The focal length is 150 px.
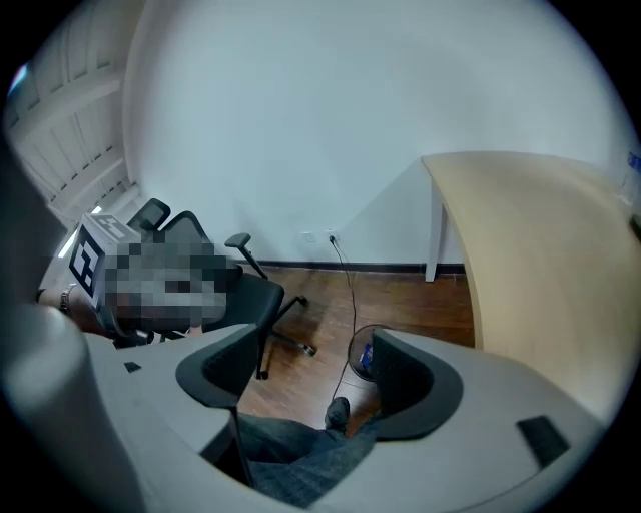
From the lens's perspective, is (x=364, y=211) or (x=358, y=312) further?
(x=358, y=312)

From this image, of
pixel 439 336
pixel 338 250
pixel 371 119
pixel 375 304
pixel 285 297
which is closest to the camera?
pixel 371 119

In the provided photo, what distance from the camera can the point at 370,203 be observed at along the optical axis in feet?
2.367

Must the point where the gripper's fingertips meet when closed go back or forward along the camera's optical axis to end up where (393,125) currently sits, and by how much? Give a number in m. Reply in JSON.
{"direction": "forward", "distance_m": 0.322}

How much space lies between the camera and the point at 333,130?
0.528m

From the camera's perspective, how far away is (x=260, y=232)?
1.310m

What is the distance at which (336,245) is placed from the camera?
3.446 ft

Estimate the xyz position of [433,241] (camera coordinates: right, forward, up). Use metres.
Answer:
(0.568, 0.636, 0.064)

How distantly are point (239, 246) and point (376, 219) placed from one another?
69.3 centimetres

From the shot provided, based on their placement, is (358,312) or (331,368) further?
(358,312)

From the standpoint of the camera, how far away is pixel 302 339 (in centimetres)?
93.9

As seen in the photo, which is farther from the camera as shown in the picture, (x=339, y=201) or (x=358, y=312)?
(x=358, y=312)

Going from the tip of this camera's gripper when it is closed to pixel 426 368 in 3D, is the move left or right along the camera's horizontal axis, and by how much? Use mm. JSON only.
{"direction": "right", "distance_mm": 48}

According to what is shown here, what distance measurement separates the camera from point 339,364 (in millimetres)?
739

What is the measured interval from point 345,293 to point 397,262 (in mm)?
422

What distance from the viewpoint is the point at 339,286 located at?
112.9cm

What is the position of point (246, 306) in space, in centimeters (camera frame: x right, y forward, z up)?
(-38.1, 73.9, -27.4)

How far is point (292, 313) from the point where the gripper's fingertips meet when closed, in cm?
111.2

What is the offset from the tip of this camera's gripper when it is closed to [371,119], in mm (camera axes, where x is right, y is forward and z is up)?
(210, 337, 572)

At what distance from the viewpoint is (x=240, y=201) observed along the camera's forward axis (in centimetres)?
109.4

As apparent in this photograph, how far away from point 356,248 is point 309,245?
1.191 feet

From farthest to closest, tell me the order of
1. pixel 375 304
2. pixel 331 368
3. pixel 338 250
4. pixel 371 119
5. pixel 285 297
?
pixel 285 297 > pixel 338 250 > pixel 375 304 > pixel 331 368 > pixel 371 119

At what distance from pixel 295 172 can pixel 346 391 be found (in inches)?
46.94

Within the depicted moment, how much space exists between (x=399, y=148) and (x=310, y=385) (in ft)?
4.083

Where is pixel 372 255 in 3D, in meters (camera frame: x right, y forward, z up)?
(0.365, 0.983, -0.007)

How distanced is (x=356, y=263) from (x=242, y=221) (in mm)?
1063

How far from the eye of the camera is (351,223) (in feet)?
2.835
